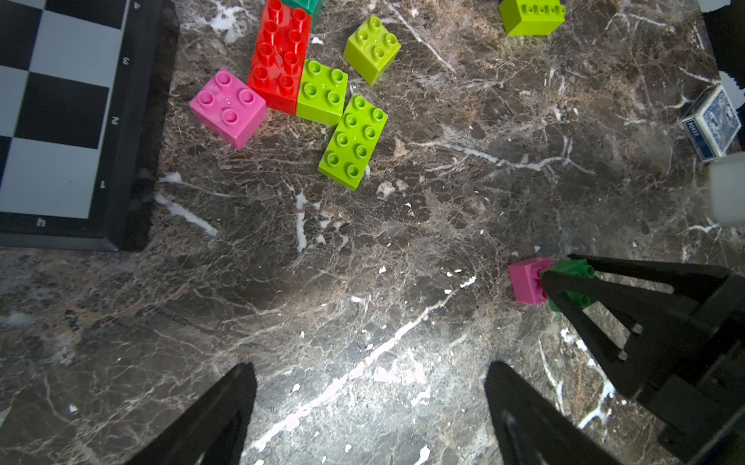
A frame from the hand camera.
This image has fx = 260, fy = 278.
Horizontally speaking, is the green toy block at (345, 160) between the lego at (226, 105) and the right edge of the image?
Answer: yes
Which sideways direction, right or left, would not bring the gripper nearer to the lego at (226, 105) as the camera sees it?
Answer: right
